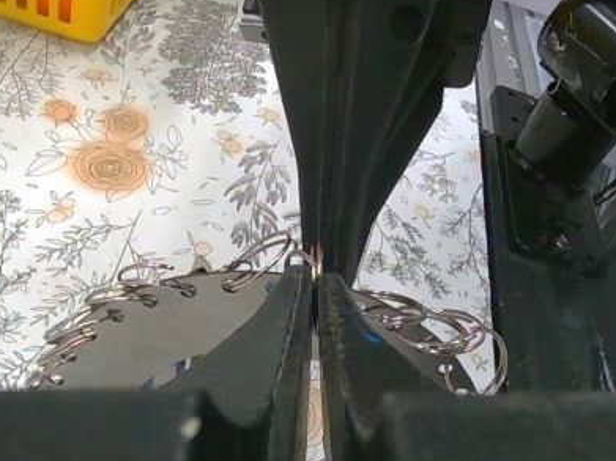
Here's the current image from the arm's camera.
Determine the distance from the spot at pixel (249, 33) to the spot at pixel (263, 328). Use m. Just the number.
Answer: 0.130
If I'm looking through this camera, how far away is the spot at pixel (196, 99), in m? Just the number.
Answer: 0.418
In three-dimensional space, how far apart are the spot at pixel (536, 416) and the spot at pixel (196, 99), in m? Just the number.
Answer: 0.407
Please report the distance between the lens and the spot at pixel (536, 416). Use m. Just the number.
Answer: 0.033
